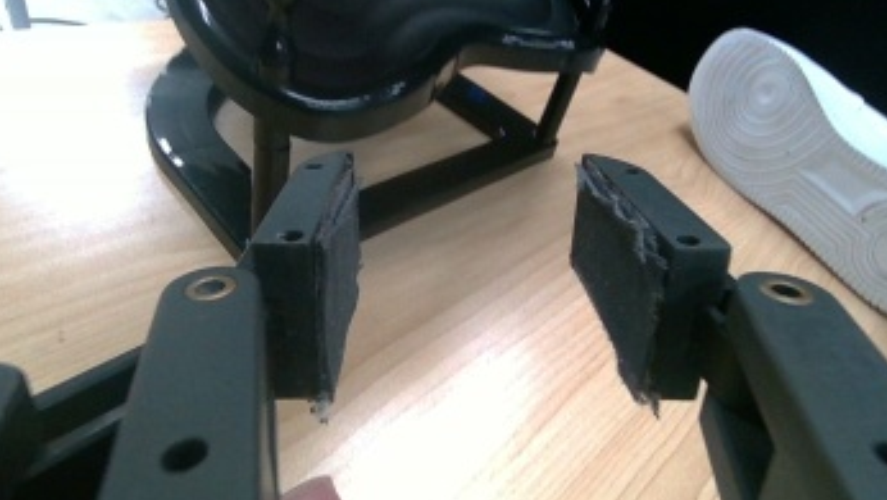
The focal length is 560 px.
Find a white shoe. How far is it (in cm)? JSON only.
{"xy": [870, 193], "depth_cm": 38.1}
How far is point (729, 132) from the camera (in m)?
0.476
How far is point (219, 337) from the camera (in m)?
0.066
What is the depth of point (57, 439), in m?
0.064
